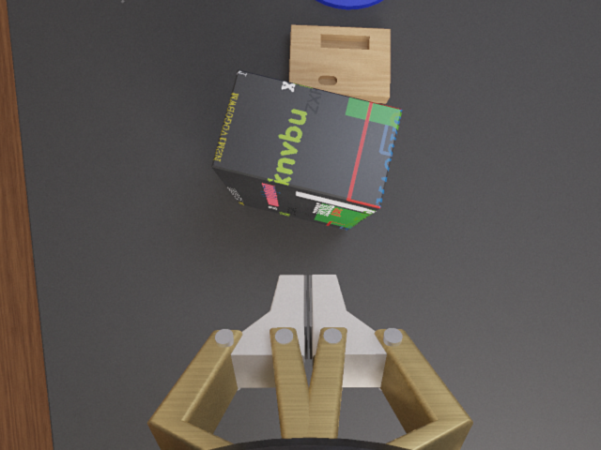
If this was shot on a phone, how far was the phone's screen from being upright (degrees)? 84
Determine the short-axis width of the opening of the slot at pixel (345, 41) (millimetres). 9
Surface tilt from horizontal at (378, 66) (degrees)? 0
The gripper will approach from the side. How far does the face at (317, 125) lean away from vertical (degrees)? 90
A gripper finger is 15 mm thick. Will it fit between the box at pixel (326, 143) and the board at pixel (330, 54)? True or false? true
